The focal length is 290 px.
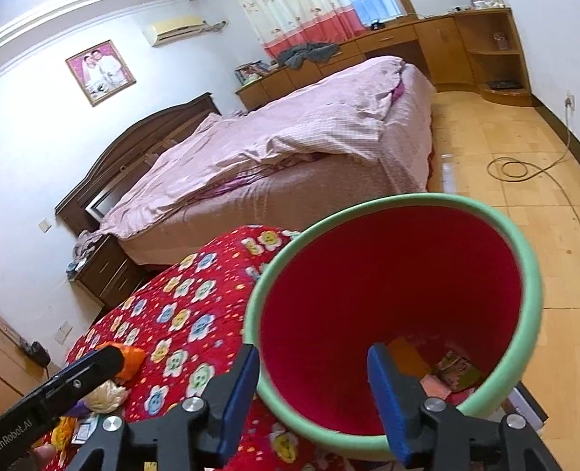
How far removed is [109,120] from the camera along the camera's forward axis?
6.976 ft

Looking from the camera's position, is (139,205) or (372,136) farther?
(139,205)

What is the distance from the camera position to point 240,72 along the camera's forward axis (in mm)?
3443

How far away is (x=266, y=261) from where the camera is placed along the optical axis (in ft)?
1.408

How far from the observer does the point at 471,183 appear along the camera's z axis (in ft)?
3.734

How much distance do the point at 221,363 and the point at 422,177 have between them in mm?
971

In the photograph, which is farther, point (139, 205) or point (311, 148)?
point (139, 205)

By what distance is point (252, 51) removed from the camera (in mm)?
3287

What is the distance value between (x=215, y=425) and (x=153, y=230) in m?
1.577

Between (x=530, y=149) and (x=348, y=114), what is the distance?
1.181 meters

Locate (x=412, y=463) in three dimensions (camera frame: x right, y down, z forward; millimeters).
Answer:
(32, 59, 53)

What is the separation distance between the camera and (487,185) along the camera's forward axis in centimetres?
107.2

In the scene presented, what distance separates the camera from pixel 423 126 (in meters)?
1.259

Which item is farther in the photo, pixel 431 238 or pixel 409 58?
pixel 409 58

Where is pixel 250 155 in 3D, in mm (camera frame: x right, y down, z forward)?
(-143, -286, 993)

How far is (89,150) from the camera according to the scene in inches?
77.82

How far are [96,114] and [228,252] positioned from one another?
2605 millimetres

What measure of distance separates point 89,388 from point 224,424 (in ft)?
0.398

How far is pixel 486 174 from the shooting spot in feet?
3.709

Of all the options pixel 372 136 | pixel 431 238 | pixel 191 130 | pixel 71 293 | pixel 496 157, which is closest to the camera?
pixel 431 238

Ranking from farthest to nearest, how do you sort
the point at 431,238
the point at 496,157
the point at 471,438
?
the point at 496,157, the point at 431,238, the point at 471,438

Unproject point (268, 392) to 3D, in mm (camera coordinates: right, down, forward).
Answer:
(-18, 115, 189)

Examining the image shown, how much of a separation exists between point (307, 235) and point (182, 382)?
0.206m
